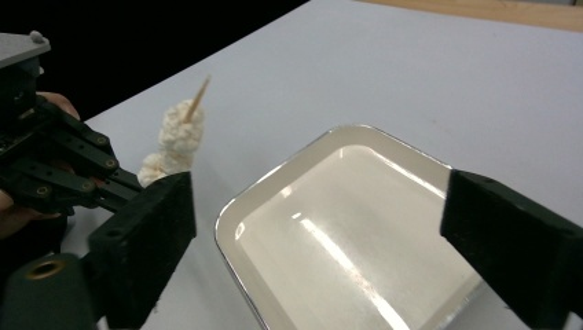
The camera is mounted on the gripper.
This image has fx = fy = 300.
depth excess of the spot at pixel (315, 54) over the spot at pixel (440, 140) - 16.9cm
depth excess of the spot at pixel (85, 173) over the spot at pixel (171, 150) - 3.6cm
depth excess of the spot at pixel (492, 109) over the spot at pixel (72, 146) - 5.2cm
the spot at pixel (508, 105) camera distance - 24.7cm
